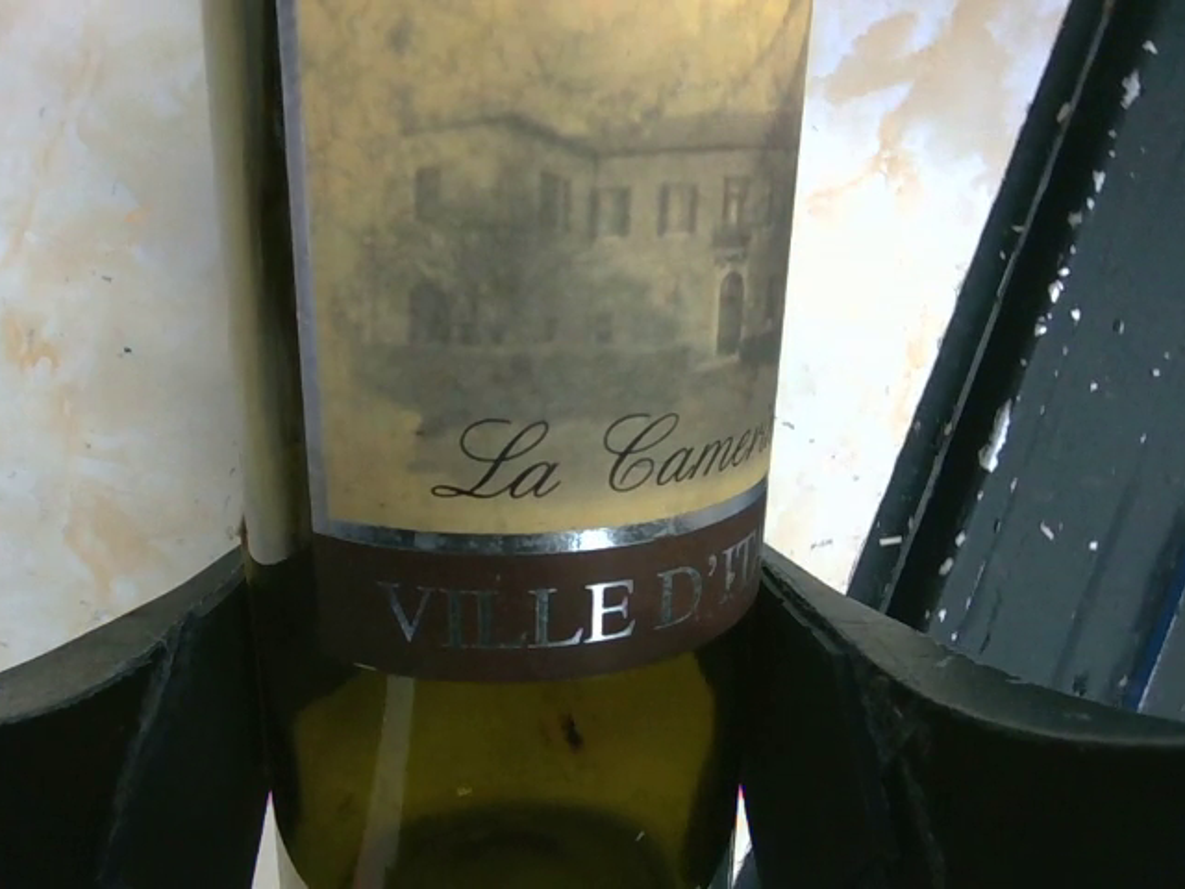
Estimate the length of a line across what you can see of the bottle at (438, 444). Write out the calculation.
Actual size ≈ 6.1 cm
Edges: (243, 444), (769, 444)
Size in the image = 769 - 243 = 526 px
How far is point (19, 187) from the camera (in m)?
0.18
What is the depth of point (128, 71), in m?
0.18
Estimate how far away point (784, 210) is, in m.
0.09
